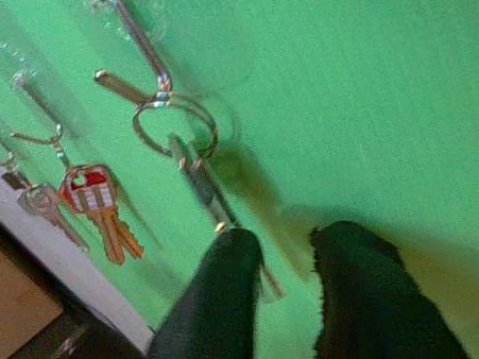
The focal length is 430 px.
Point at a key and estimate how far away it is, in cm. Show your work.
Position in the image: (87, 189)
Edges: (77, 167), (119, 263)
Span in the image = √((119 - 77)² + (263 - 167)²) = 105 px
Physical span ≈ 4.8 cm
Distance from the camera = focal length × physical span / span in the image = 430 × 4.8 / 105 = 19.7 cm
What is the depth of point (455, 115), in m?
0.068
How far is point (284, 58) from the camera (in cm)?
8.0
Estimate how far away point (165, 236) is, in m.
0.199
